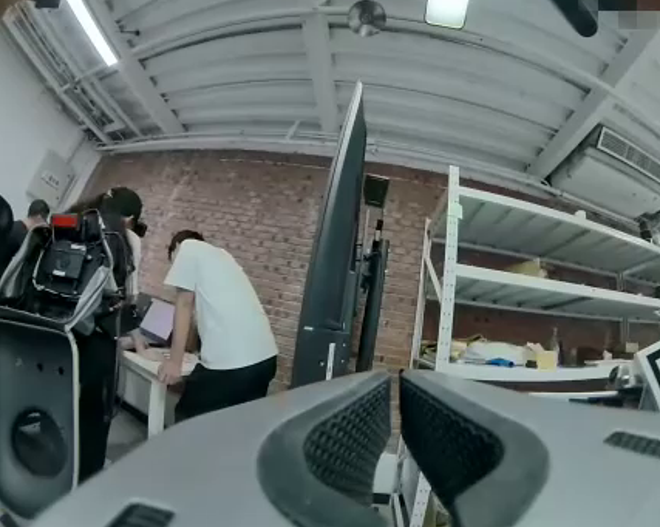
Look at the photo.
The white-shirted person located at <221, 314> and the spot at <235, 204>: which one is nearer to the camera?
Going with the white-shirted person located at <221, 314>.
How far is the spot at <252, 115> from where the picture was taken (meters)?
That's 2.22 m.
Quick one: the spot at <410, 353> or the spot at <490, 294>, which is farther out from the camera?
I'd go with the spot at <410, 353>.
